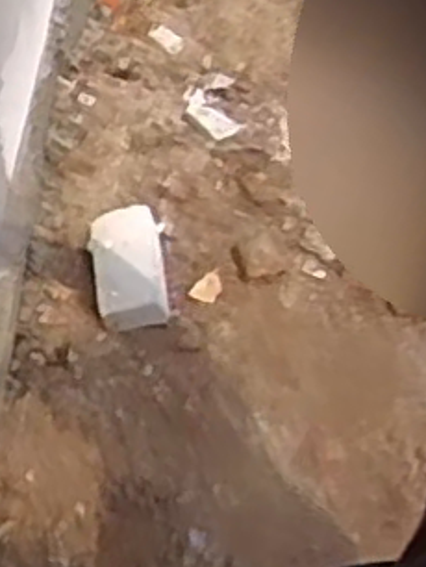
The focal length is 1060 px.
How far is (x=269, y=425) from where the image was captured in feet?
5.126

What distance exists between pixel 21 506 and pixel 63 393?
0.606 feet

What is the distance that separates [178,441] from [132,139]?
1.915 feet

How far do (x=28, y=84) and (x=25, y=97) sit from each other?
20 mm

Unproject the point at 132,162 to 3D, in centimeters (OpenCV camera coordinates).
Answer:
(-14.0, -21.0, 182.8)

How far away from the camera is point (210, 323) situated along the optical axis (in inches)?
64.20

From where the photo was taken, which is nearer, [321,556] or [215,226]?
[321,556]

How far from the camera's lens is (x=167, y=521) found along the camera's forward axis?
1.447m

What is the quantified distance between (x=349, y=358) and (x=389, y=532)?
0.900ft

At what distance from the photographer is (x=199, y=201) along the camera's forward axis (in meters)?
1.766

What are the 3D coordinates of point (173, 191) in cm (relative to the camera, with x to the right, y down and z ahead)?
(-6.7, -15.3, 176.9)

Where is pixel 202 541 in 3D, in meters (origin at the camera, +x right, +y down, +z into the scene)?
(-0.014, 0.349, 1.439)

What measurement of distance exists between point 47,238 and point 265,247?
35.3 cm

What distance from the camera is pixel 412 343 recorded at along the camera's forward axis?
64.38 inches

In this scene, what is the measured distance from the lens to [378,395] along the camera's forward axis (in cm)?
159.3

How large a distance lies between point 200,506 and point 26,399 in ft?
0.967

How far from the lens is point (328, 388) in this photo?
5.247ft

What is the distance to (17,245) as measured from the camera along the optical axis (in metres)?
1.605

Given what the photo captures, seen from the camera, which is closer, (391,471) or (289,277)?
(391,471)

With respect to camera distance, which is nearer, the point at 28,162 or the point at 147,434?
the point at 147,434

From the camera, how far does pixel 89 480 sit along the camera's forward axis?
1495 millimetres
